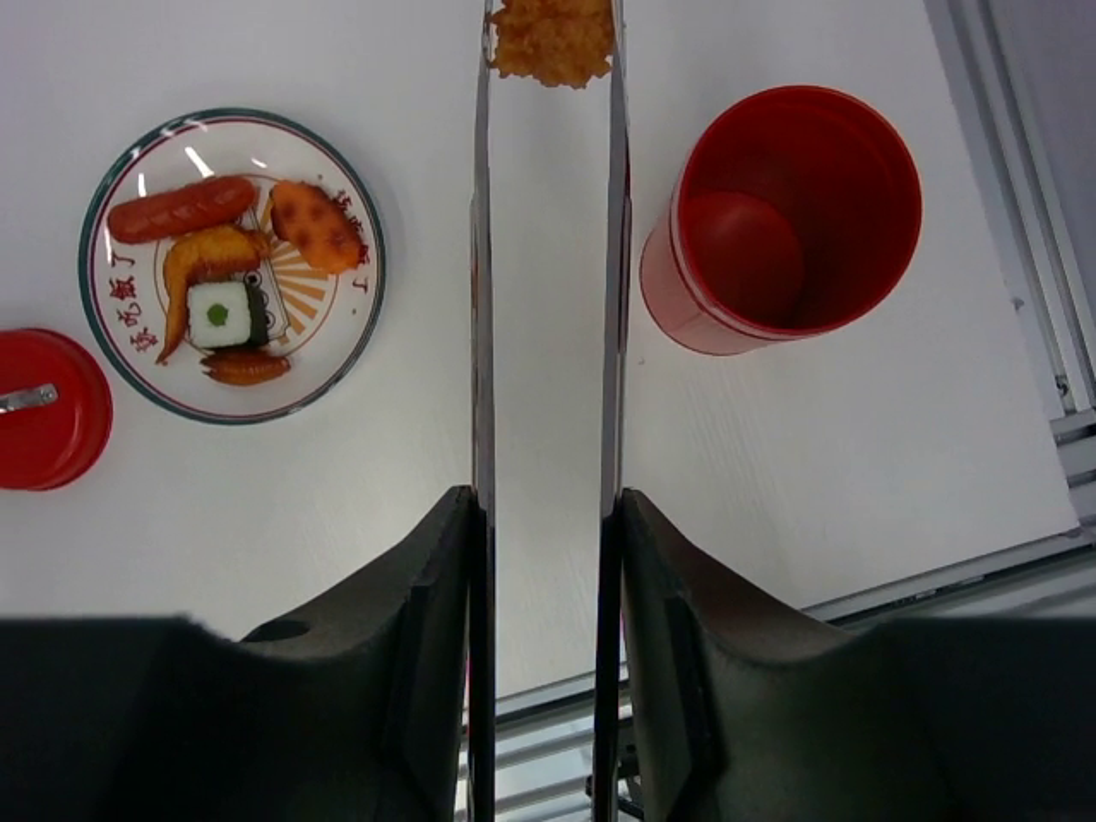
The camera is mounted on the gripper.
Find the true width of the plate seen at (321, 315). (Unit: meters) 0.198 meters
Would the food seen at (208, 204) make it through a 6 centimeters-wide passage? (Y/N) Y
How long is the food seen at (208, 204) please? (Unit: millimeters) 94 millimeters
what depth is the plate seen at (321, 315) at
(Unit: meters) 0.437 meters
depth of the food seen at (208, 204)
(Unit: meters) 0.411 meters
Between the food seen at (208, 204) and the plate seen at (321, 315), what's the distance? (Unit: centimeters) 9.4 centimeters
